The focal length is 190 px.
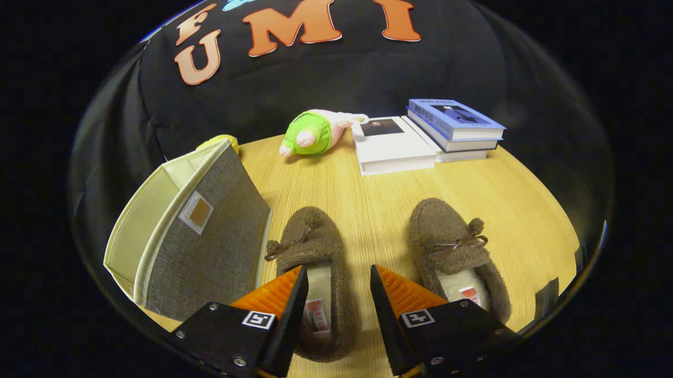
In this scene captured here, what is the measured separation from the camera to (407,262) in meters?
0.210

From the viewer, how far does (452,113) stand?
0.351 metres

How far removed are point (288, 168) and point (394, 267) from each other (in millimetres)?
357

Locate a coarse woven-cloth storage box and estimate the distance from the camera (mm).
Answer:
(208, 247), 145 mm

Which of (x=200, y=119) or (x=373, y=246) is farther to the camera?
(x=200, y=119)

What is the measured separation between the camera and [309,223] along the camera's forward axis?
206mm

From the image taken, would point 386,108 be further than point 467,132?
Yes

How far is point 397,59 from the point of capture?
1.641ft

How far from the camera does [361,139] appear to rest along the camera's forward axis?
0.432 meters

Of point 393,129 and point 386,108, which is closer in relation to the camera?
point 393,129

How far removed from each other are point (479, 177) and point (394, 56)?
0.572 meters

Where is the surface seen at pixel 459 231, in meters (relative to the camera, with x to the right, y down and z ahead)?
(0.122, 0.049, 0.153)

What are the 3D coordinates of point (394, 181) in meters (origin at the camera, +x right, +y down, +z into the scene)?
(0.110, -0.018, 0.341)

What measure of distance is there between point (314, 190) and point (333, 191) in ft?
0.127

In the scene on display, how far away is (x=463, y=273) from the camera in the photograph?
134mm

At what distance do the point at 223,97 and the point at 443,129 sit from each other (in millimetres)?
811

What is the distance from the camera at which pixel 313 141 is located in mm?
381

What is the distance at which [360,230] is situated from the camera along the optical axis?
26.9 centimetres
